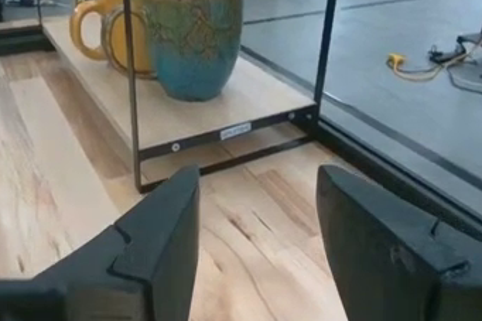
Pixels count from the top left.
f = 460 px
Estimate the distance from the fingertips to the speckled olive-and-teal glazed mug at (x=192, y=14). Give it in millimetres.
roughly 325 mm
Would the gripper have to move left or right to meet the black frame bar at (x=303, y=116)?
right
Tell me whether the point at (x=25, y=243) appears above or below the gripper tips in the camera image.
below
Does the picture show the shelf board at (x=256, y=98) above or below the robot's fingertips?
above
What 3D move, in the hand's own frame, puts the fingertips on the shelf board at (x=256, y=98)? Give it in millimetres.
33 mm right, 112 mm down, 364 mm forward
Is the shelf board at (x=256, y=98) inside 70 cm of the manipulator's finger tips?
yep
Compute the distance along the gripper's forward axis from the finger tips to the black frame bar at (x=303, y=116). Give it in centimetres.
roughly 37.3 cm
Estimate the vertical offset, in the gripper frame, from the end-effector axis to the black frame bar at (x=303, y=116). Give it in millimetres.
136 mm down
